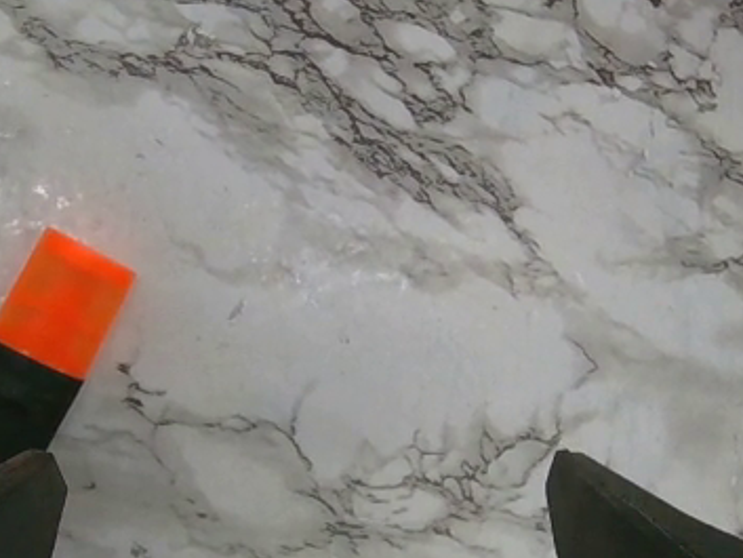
Question: Which side of the orange cap located at 70,291 do I put my fingers on to slide it farther from the gripper, left or right, in the camera view?
Answer: right

Question: Would the orange cap located at 70,291 appear on the left or right if this photo were shown unmirrored?
Answer: left

